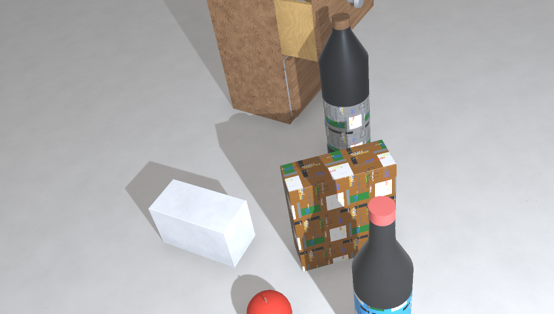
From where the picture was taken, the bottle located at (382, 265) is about 62 cm away.
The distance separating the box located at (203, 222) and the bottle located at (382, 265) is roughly 36 cm.
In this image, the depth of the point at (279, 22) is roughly 103 cm.
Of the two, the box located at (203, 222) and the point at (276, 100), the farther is the point at (276, 100).
